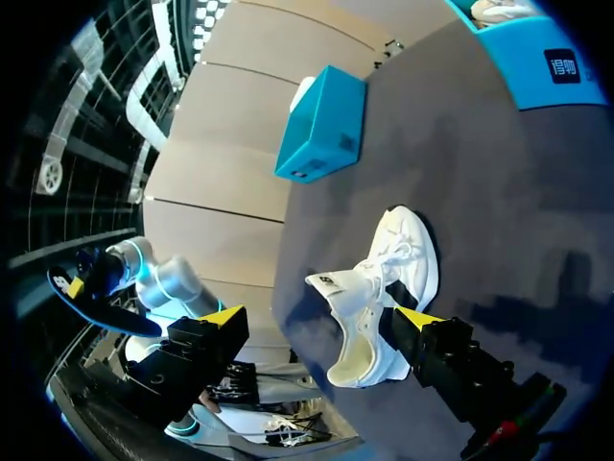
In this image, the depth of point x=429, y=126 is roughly 29.3 centimetres.
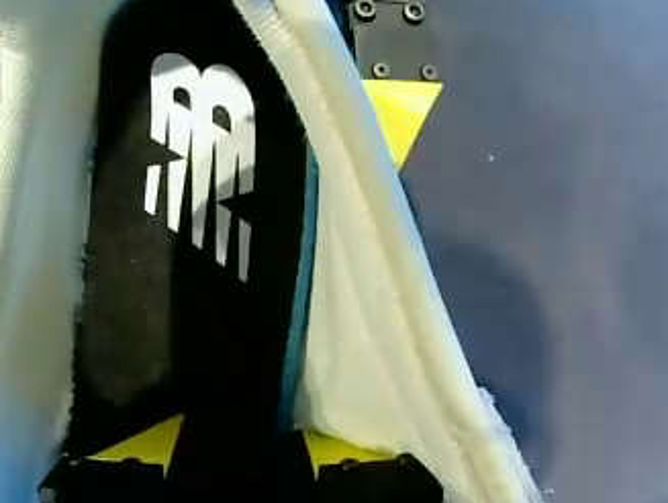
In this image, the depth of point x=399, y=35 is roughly 9.1 centimetres.
